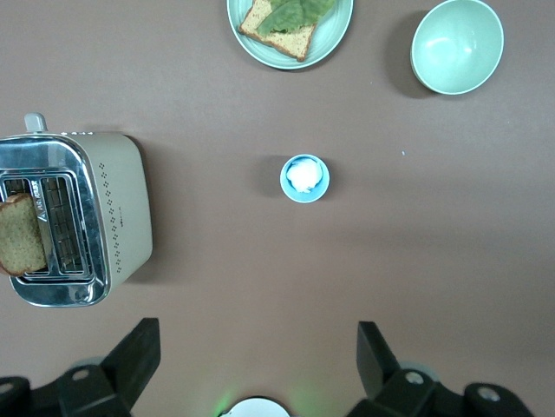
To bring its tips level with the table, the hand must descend 18.4 inches.
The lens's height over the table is 24.1 inches.
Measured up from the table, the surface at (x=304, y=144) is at 0.0 inches.
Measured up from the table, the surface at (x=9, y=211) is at 7.8 inches.
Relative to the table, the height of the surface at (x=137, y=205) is 2.3 inches.
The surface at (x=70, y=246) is 6.3 inches above the table.
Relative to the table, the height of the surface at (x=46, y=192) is 6.7 inches.
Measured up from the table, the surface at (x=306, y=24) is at 1.1 inches.
